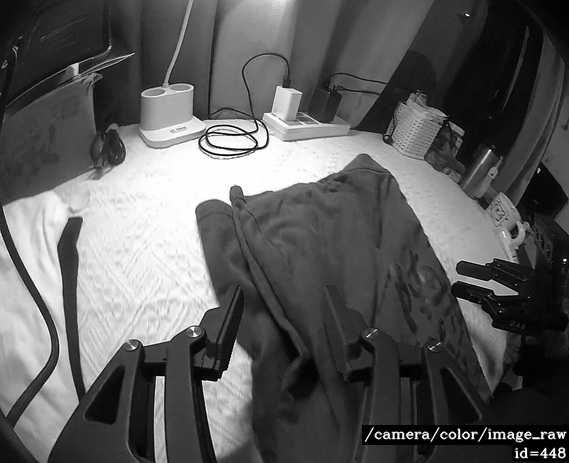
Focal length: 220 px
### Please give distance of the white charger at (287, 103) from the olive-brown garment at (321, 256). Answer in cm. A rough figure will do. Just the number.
28

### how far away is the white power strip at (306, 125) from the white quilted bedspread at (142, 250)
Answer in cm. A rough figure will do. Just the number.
33

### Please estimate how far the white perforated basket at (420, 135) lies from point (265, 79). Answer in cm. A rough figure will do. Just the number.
37

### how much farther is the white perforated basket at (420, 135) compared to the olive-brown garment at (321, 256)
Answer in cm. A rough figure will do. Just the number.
23

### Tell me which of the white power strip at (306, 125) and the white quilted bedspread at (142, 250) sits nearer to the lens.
white quilted bedspread

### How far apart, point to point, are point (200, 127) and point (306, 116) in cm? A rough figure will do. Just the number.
21

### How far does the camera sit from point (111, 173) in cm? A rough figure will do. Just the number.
21

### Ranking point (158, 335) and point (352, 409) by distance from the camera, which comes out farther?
point (158, 335)

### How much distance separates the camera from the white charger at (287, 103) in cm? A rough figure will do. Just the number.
32

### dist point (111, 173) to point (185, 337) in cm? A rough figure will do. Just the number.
26

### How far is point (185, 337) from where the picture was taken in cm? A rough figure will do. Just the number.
7

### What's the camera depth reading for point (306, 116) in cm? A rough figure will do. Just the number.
39

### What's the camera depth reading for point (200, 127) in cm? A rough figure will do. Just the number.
30

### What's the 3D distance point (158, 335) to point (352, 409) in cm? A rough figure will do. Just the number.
14

